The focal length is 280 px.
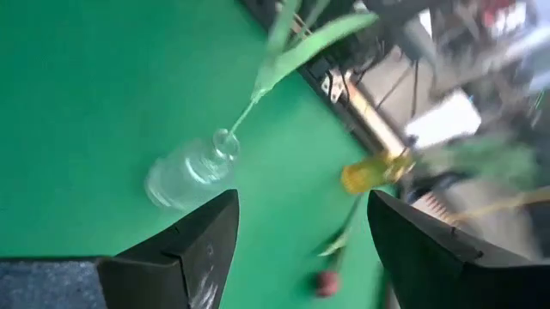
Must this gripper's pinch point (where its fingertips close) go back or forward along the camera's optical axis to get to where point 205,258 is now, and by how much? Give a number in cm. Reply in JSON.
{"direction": "back", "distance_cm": 3.8}

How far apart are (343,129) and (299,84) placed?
147mm

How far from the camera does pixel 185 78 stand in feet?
1.323

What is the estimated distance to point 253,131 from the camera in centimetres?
45.2

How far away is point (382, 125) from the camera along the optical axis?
0.792 meters

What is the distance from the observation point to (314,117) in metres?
0.585

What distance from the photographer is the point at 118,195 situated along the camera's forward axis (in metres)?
0.290

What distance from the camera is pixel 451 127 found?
297.4cm

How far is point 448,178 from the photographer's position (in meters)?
2.441

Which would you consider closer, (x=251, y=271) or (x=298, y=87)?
(x=251, y=271)

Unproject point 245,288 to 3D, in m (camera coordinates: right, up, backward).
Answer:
(-0.042, -0.164, -0.342)

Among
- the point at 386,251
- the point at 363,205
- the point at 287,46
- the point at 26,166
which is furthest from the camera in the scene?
the point at 363,205

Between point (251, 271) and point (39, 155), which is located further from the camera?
point (251, 271)

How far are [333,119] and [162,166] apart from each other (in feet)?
1.399

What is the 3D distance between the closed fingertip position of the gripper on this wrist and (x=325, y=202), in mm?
407

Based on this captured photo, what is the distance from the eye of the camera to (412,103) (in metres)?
3.653

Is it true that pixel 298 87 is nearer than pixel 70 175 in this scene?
No

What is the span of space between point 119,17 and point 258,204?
1.045 ft

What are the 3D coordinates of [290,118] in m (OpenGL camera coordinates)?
(0.021, 0.073, -0.531)

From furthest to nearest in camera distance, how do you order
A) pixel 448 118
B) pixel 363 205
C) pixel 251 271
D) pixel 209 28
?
pixel 448 118, pixel 363 205, pixel 209 28, pixel 251 271

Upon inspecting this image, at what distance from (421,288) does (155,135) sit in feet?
1.100

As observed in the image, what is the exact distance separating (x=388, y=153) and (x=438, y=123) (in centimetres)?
296.6

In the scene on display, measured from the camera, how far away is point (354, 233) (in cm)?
52.6

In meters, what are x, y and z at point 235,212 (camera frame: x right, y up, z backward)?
(-0.015, -0.020, -0.097)

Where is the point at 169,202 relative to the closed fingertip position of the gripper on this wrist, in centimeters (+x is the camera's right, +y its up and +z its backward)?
(-13.1, -3.2, -19.6)

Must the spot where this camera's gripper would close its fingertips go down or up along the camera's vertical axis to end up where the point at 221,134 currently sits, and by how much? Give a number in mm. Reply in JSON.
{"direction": "up", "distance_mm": 38}

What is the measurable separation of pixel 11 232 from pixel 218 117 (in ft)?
0.857
